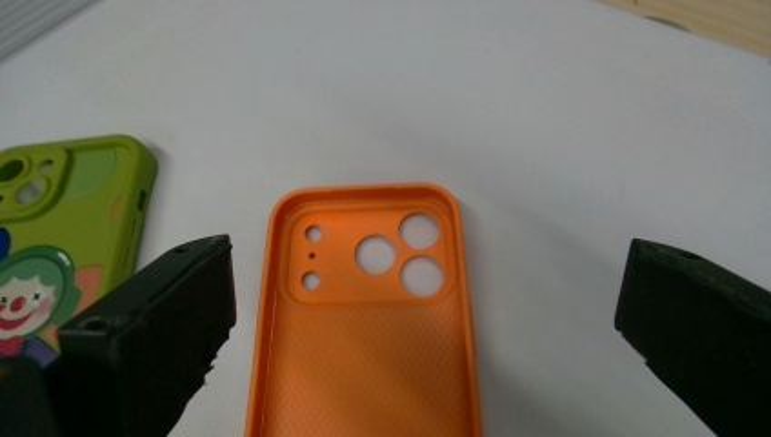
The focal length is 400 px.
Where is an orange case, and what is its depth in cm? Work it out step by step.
Pixel: (364, 368)
Edge pixels: (260, 310), (470, 310)
Size in the image = 470 − 260 = 210 px
Physical size ≈ 7.7 cm
Depth = focal length × physical size ÷ size in the image = 400 × 7.7 ÷ 210 = 14.7 cm
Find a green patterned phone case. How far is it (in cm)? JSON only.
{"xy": [75, 184], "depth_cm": 17.5}
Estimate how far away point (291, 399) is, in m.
0.137
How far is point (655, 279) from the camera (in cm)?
7.9
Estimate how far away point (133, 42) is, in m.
0.233
